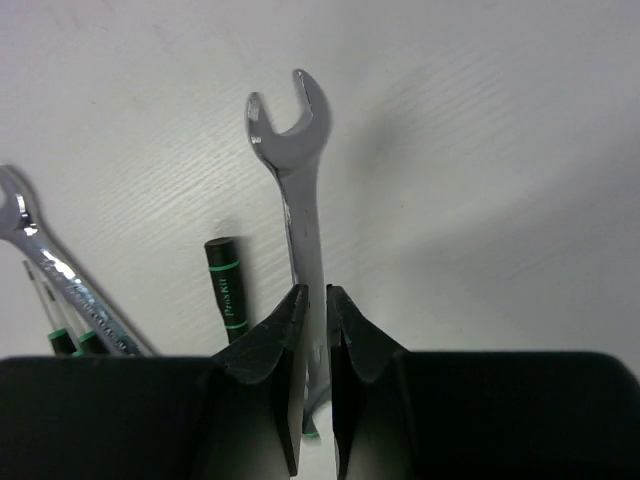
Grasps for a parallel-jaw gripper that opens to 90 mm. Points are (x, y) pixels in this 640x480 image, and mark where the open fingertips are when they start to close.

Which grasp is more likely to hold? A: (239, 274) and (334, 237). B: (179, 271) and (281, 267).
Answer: B

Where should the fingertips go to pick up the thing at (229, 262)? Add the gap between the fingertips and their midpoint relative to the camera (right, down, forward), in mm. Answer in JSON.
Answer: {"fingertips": [[201, 282], [261, 280]], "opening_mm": 37, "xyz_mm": [-48, 24, 221]}

